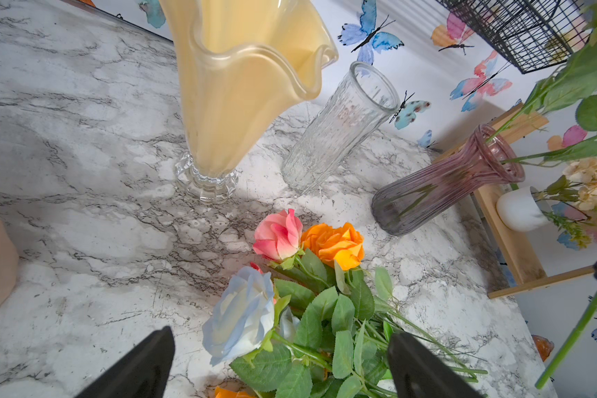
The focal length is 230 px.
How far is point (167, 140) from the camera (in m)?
0.342
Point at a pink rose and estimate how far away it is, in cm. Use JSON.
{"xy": [278, 233], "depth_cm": 26.1}
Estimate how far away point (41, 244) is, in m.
0.238
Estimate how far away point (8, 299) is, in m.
0.214
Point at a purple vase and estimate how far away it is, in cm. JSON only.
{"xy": [409, 201], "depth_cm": 41.3}
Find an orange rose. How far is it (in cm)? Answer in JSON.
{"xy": [335, 245], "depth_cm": 28.6}
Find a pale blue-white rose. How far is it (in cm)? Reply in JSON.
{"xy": [241, 321], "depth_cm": 18.3}
